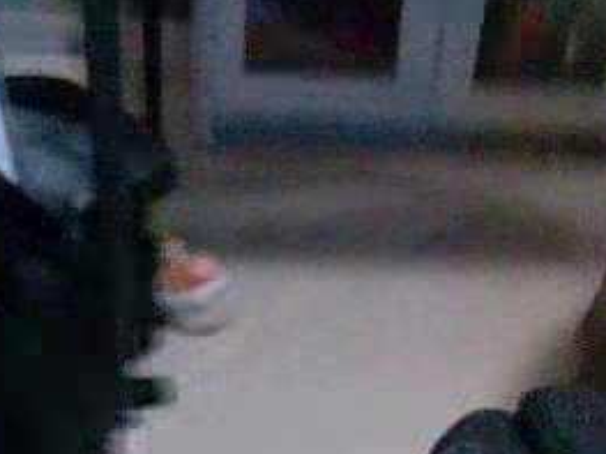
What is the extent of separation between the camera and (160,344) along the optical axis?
1.023m

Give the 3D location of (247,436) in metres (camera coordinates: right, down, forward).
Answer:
(-0.052, 0.201, 0.893)

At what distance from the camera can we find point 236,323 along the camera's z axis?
1066 millimetres

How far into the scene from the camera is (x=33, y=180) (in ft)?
3.050

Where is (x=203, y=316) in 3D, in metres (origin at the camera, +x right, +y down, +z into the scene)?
(-0.104, 0.099, 1.031)

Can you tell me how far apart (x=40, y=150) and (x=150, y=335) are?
0.710 feet

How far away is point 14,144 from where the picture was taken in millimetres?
960

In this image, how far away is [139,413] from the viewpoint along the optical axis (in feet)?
3.018

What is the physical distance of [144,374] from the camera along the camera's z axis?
0.942m

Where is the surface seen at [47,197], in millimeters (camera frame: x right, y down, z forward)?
(-229, -23, 908)

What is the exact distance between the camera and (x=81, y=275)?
2.810 feet

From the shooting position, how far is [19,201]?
0.834m

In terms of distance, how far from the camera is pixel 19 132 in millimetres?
993
